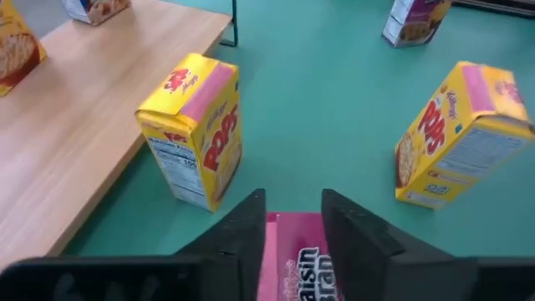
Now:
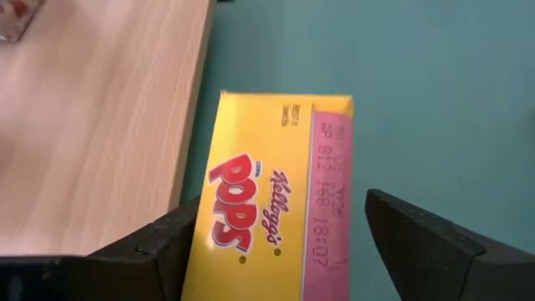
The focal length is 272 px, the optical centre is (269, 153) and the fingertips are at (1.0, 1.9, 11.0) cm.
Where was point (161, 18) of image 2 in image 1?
[184, 38]
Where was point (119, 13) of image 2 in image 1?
[160, 30]
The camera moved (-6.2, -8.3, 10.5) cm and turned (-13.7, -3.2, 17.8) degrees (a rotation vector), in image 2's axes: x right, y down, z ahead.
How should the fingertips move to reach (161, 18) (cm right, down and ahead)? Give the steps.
Match in image 1: (184, 38)
Lens distortion: small
Without the rotation = (184, 38) rotated by (13.7, 3.2, -17.8) degrees = (146, -9)
Shift in y = -9 - 18 = -27 px
Pixels from centre = -9 - 153 = -162 px
Depth = (focal length * move down - pixels from centre * move ahead) / shift = (272 * (-8.3) - (-162) * 10.5) / (-27) = (-2257.6 - (-1701)) / (-27) = -556.6 / (-27) = 20.6 cm
Right of the camera = (x - centre x) * depth / focal length = (161 - 269) * 20.6 / 272 = -8.2 cm
Down from the camera = (y - centre y) * depth / focal length = (18 - 153) * 20.6 / 272 = -10.2 cm
From the fingertips = (right, down, depth) - fingertips = (-8.2, -10.2, 20.6) - (1.0, 1.9, 11.0) = (-9.2, -12.1, 9.6) cm
Between the fingers? no
